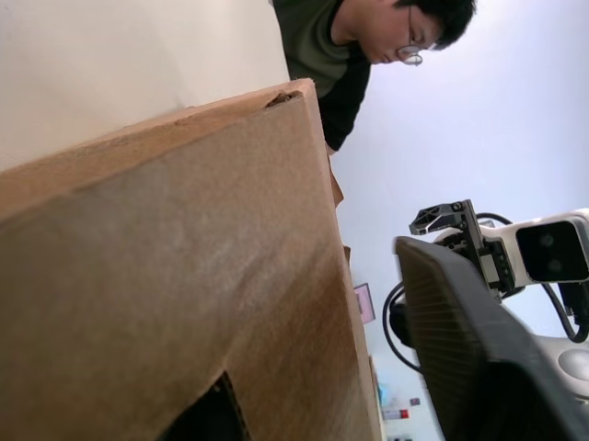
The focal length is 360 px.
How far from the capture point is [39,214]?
3.9 centimetres

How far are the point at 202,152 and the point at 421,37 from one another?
2.999ft

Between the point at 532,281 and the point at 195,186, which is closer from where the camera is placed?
the point at 195,186

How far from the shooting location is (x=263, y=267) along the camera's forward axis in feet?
0.202

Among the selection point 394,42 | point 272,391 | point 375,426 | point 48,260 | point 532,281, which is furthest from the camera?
point 394,42

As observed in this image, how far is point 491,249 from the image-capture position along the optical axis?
0.265m

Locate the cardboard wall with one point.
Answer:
(185, 277)

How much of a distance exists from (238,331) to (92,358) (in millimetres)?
21

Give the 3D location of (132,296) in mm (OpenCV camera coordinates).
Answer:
(-20, 10, 45)

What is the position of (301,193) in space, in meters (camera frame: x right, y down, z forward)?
(0.001, -0.005, 0.073)

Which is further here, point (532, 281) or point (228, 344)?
point (532, 281)

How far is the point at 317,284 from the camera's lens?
7.4 centimetres

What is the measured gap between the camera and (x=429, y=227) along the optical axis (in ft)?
0.900

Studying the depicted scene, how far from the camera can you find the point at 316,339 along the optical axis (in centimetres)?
7.2

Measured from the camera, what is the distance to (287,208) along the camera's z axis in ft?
0.224

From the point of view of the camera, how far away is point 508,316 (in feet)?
0.205

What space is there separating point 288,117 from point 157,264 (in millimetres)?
39
